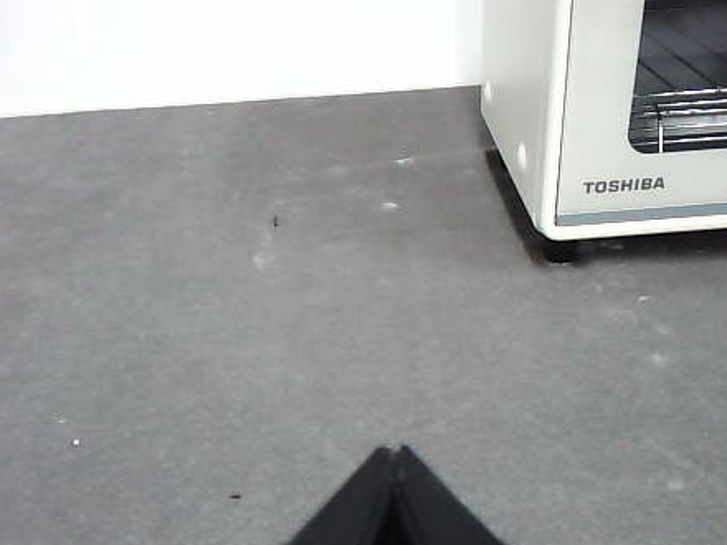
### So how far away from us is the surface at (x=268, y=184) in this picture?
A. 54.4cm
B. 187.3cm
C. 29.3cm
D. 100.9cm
A

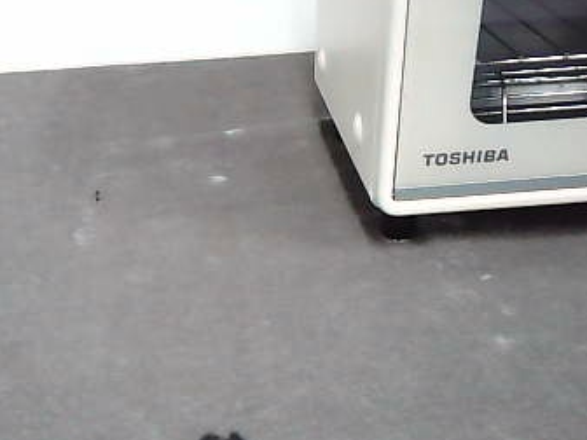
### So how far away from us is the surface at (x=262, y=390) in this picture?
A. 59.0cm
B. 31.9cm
B

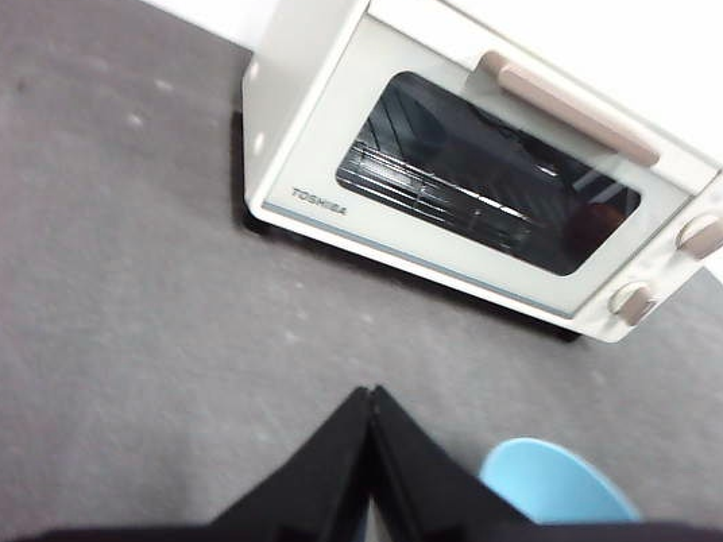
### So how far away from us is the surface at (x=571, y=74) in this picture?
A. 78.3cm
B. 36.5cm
B

